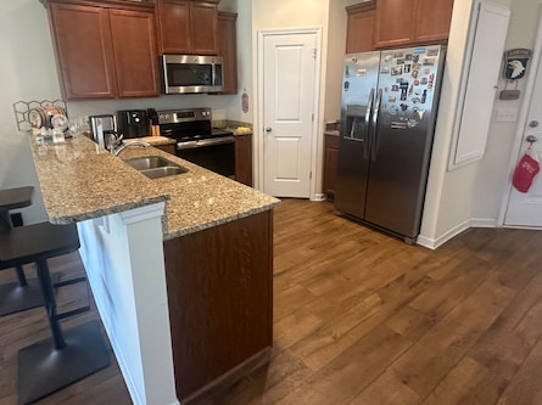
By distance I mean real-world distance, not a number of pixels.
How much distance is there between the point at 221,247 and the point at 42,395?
119 cm

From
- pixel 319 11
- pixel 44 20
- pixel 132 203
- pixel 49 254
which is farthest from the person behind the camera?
pixel 319 11

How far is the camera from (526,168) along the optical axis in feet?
10.7

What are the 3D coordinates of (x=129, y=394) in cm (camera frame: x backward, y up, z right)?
(-163, -95, -72)

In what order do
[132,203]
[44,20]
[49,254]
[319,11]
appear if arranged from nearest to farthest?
[132,203] → [49,254] → [44,20] → [319,11]

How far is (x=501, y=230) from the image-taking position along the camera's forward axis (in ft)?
11.5

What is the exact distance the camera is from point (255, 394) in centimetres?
166

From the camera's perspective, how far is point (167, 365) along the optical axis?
1.42 metres

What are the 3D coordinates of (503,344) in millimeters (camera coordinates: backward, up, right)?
(-2045, -800, 1321)

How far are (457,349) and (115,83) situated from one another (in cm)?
361

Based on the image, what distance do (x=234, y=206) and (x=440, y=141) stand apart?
6.95 feet

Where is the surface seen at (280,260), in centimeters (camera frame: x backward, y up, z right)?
(-278, -48, 6)

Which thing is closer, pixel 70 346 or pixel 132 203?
pixel 132 203

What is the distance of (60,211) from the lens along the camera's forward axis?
0.96m

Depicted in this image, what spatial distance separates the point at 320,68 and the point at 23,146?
11.1 feet

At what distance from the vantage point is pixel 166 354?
139 centimetres

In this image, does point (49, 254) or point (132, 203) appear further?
point (49, 254)

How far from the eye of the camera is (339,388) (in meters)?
1.72

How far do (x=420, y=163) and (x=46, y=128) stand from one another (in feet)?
10.7

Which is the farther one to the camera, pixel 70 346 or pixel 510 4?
pixel 510 4

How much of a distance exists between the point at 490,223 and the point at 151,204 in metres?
3.65

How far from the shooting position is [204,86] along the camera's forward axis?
3613 mm

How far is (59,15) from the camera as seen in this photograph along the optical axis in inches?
104
